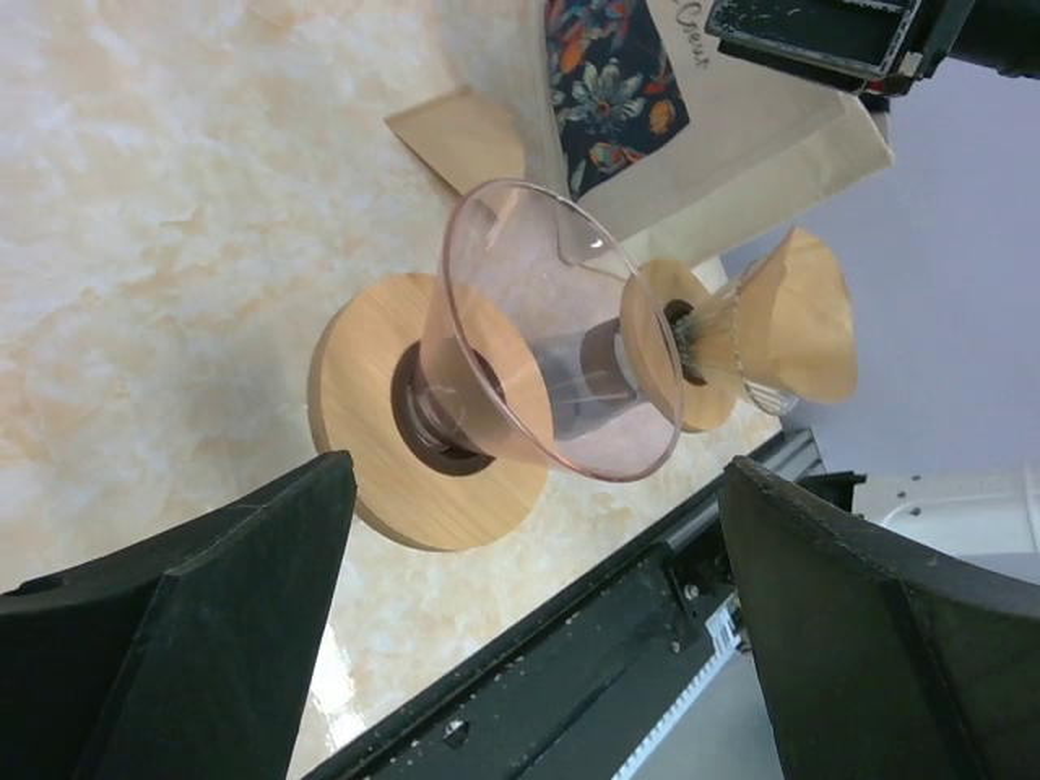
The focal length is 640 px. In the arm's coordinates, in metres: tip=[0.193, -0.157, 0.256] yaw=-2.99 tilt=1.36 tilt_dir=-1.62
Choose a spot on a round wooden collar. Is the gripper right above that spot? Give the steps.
Round wooden collar: at (424, 507)
Where the gripper would land: (207, 571)
Offset right in the image ≈ 0.035 m
Offset up in the image ≈ 0.014 m
Image right, in the arm's axes = (cos(yaw), sin(yaw)) = (cos(-2.99), sin(-2.99)) = (-0.989, -0.151)
Image up, in the arm's axes = (-sin(yaw), cos(yaw)) = (0.151, -0.989)
Move = offset right × image right + offset up × image up = 0.035 × (-0.989, -0.151) + 0.014 × (0.151, -0.989) = (-0.033, -0.019) m
Target = tip + move = (0.193, -0.157) + (-0.033, -0.019) = (0.160, -0.176) m
Distance to move = √((-0.033)² + (-0.019)²) = 0.038 m
Lined up (within 0.02 m)? 0.038 ≥ 0.02, so no
